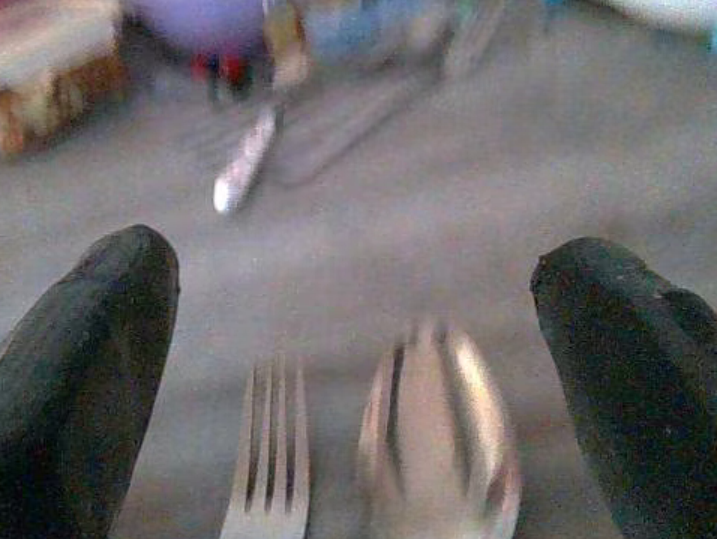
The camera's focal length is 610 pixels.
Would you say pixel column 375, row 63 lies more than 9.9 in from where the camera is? yes
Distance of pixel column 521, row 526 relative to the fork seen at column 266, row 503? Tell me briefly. Just about 2.5 in.
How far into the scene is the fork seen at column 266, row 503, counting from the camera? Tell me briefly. Roughly 6.4 in from the viewpoint.
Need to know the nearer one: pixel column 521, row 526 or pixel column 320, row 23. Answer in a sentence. Pixel column 521, row 526 is closer.
